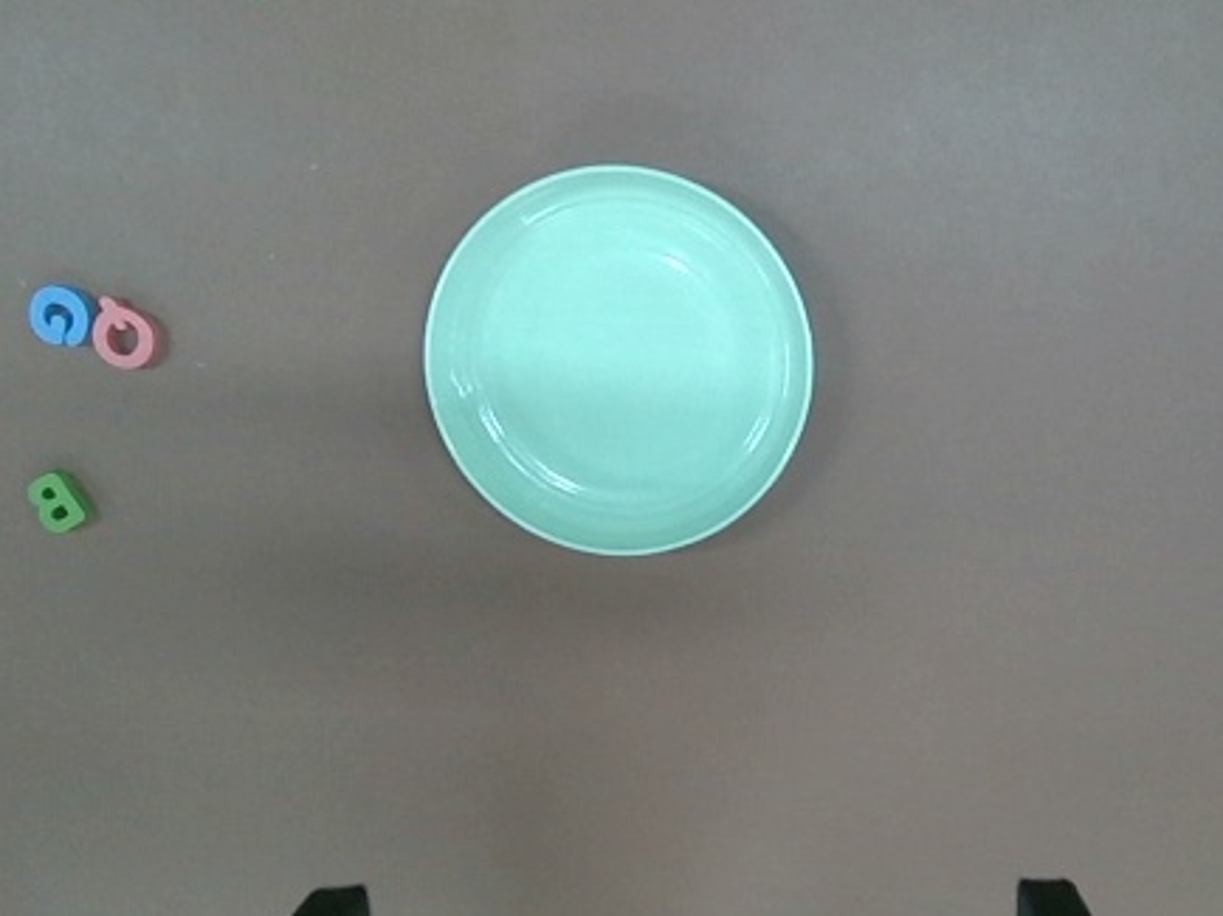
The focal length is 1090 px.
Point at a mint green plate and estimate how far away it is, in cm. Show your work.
Pixel: (621, 331)
Opposite edges: (618, 167), (618, 553)
Apparent span = 553 - 167 = 386 px
Real span ≈ 19.7 cm
Distance = focal length × real span / apparent span = 1090 × 19.7 / 386 = 55.6 cm
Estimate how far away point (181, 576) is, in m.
0.612
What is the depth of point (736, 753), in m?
0.628
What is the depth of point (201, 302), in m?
0.577
